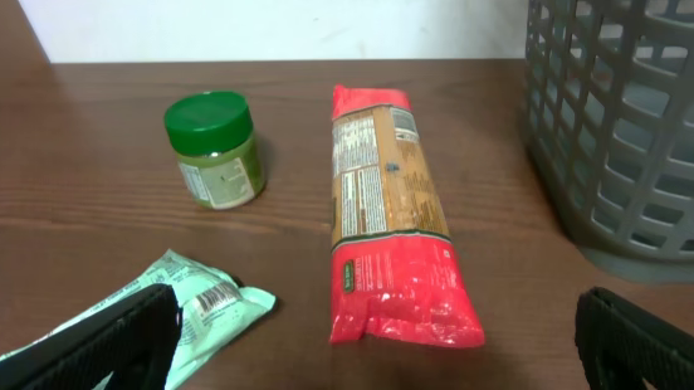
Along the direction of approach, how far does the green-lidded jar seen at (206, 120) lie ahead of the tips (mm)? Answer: Close to 229 mm.
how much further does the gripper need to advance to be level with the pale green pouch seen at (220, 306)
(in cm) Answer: About 10.8 cm, forward only.
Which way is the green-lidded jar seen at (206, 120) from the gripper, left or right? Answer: It's left for the green-lidded jar seen at (206, 120).
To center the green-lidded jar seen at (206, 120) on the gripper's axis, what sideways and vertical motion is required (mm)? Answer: It's 132 mm left and 37 mm down in the gripper's frame.
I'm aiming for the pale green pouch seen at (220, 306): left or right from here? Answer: left
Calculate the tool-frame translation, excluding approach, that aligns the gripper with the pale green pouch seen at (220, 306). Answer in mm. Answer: The in-plane displacement from the gripper axis to the pale green pouch seen at (220, 306) amounts to 91 mm left and 109 mm down.
